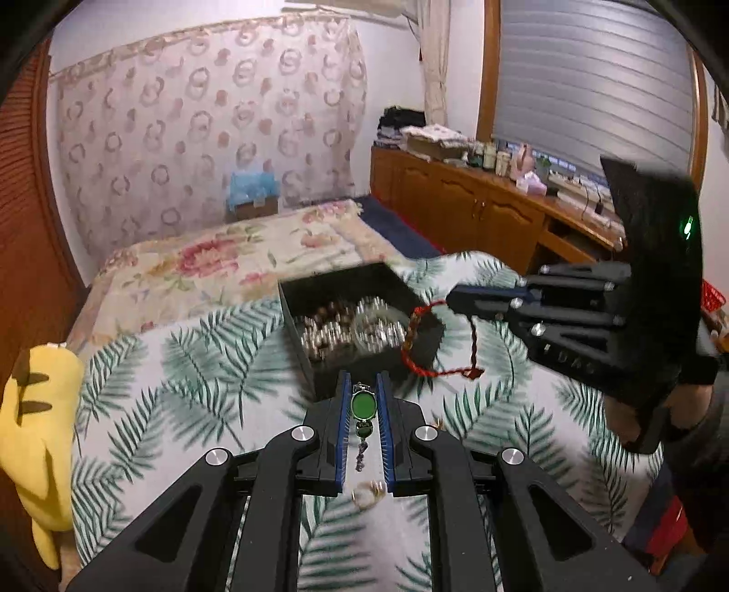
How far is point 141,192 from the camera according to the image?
1.320 m

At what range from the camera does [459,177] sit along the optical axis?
142.6cm

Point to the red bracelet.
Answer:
(438, 346)

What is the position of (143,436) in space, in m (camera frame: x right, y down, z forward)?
(-0.215, 0.124, 0.188)

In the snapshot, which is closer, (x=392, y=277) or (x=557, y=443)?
(x=557, y=443)

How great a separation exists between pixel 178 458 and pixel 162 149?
1.975 m

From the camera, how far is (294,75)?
139.0cm

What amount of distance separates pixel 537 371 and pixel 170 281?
109.4 centimetres

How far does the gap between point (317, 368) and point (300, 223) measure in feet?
3.762

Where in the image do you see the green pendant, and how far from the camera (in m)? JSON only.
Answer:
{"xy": [363, 407], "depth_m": 0.121}

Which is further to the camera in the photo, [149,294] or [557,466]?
[149,294]

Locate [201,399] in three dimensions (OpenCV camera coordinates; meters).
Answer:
(-0.161, 0.088, 0.234)

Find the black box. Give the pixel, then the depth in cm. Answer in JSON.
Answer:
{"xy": [360, 291], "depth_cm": 33.9}

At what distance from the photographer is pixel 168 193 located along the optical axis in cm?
145.0

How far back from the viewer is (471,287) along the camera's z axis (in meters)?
0.176

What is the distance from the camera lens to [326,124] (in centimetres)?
172.2

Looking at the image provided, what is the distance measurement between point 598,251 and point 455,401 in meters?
1.241

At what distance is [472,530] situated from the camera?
41 millimetres

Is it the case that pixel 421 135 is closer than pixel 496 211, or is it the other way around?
pixel 496 211

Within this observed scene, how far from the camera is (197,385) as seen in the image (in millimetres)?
244
